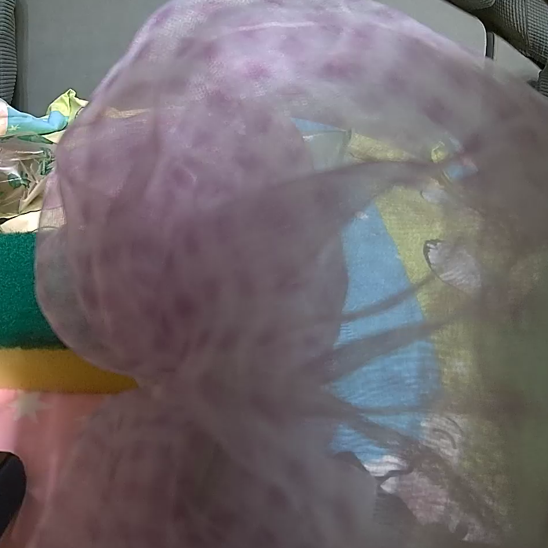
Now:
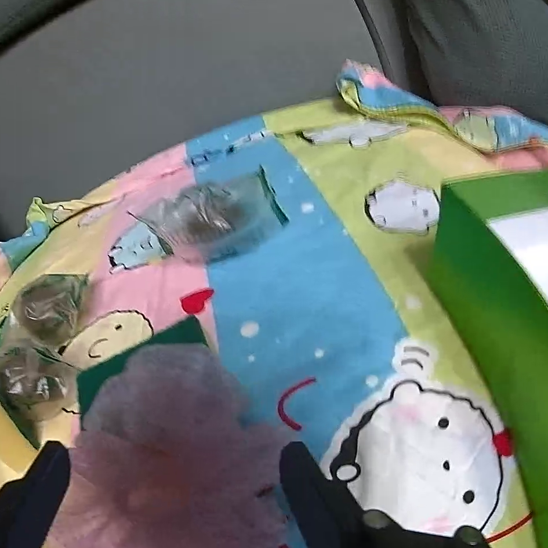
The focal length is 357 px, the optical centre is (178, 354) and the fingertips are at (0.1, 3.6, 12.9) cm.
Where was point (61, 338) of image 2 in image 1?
[7, 208]
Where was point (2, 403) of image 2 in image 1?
out of view
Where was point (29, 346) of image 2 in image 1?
out of view
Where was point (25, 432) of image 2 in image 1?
out of view
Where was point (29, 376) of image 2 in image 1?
out of view
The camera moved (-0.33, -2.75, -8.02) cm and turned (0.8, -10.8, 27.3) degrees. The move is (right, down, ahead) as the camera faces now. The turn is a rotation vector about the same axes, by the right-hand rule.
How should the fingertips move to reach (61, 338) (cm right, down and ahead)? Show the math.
In image 1: (7, 208)
Lens distortion: too large to triangulate
Depth ~ 30.8 cm
Right of the camera ~ -10.4 cm
Down from the camera ~ -1.4 cm
Offset = (right, down, depth) - fingertips = (-10.4, -1.4, 30.8) - (0.1, 3.6, 12.9) = (-10.5, -5.0, 17.9) cm
Between the fingers? no
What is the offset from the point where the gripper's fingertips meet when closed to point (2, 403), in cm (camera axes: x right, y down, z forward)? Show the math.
In image 1: out of view, so can't triangulate
Depth ~ 22.4 cm
Right of the camera ~ -12.2 cm
Down from the camera ~ 3.4 cm
Offset = (right, down, depth) - fingertips = (-12.2, 3.4, 22.4) - (0.1, 3.6, 12.9) = (-12.3, -0.2, 9.5) cm
Between the fingers? no
